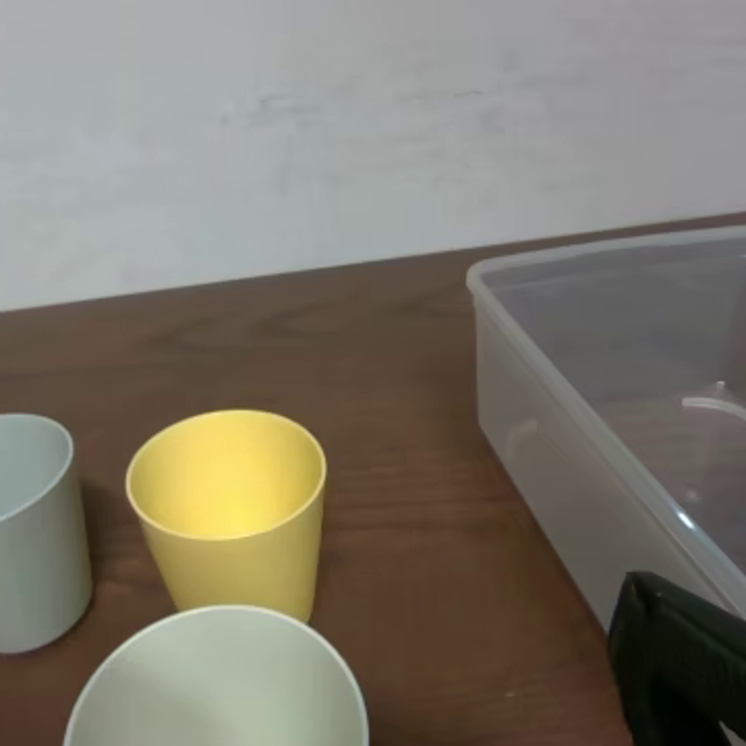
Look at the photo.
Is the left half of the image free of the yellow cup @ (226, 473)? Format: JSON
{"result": "no"}
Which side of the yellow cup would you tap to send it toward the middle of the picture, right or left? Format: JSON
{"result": "left"}
